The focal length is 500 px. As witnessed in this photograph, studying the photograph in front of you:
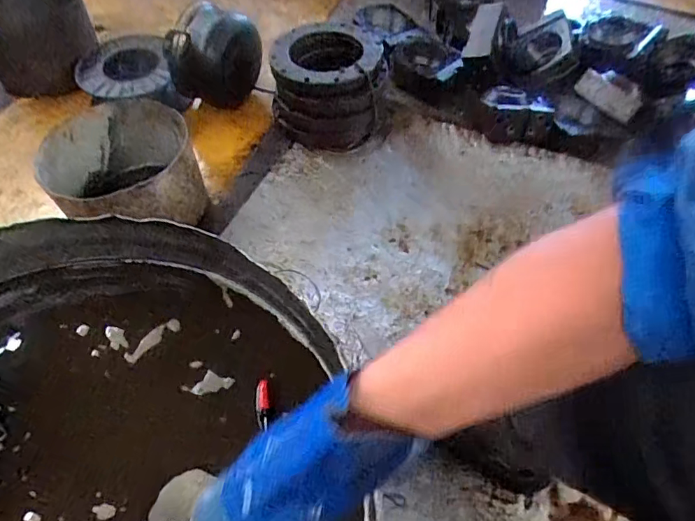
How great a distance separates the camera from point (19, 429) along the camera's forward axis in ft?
1.593

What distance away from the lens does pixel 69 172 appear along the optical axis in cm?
100.2

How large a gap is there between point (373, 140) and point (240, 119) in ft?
1.141

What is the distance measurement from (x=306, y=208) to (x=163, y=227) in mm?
565

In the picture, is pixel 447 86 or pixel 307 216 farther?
pixel 447 86

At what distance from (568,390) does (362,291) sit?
26.82 inches

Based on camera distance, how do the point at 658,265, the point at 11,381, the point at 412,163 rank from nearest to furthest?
the point at 658,265
the point at 11,381
the point at 412,163

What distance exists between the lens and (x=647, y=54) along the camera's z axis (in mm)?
1277

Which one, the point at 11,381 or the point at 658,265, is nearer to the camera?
the point at 658,265

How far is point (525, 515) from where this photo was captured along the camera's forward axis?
74.4 cm

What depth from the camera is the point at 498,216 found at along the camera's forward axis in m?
1.160

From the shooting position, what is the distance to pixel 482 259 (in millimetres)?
1074

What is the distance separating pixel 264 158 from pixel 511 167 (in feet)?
1.936

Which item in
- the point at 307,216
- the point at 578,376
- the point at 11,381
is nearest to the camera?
the point at 578,376

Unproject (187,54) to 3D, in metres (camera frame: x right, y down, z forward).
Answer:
(-0.355, -0.458, 1.114)

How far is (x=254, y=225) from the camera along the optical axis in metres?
1.029

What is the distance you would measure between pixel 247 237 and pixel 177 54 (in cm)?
46.1

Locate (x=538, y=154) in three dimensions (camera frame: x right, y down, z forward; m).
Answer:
(0.464, -0.258, 1.221)

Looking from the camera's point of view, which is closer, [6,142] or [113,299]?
[113,299]

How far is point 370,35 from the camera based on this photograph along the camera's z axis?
1.123m

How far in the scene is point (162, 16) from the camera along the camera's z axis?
1.315 meters

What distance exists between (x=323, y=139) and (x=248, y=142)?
0.181m

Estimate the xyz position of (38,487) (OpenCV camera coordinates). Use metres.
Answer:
(-0.281, 0.207, 0.457)
